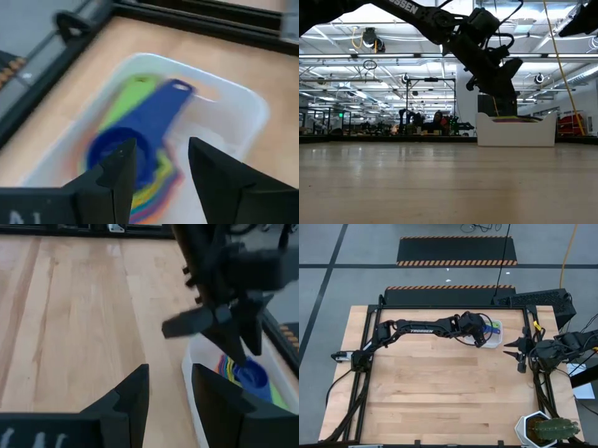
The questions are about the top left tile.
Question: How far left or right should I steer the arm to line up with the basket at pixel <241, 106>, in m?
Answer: About 0.075 m to the right.

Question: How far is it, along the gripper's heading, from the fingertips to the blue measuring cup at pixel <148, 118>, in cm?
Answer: Approximately 5.8 cm.

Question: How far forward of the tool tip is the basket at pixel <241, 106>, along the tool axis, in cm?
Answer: 6.9 cm along the approach axis.

